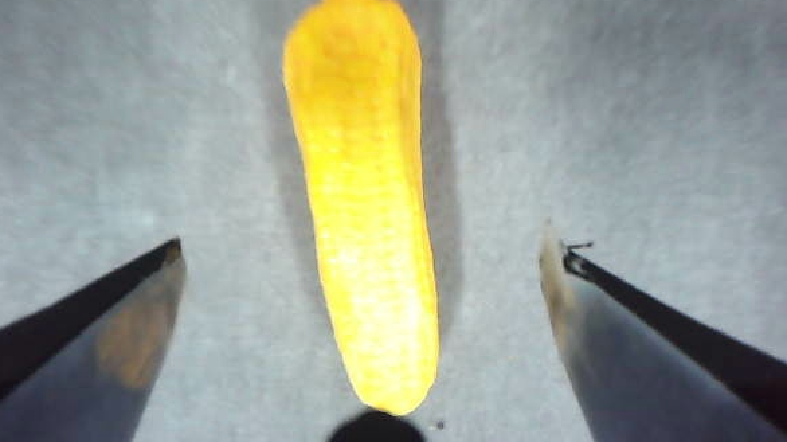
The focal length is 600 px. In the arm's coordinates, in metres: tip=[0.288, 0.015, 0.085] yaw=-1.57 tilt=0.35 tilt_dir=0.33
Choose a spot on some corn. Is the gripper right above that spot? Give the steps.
Corn: at (360, 237)
Going straight down, the gripper lands at: (382, 223)
Error right in the image ≈ -0.007 m
Error up in the image ≈ -0.004 m
Image right, in the arm's axes = (cos(yaw), sin(yaw)) = (cos(-1.57), sin(-1.57)) = (0.001, -1.000)
Image up, in the arm's axes = (-sin(yaw), cos(yaw)) = (1.000, 0.001)
Move = error right · image right + error up · image up = -0.007 · (0.001, -1.000) + (-0.004) · (1.000, 0.001) = (-0.004, 0.007) m
Goal = tip + move = (0.288, 0.015) + (-0.004, 0.007) = (0.284, 0.022) m
Length of the move = √((-0.004)² + 0.007²) = 0.008 m
Lined up (within 0.02 m)? 0.008 < 0.02, so yes
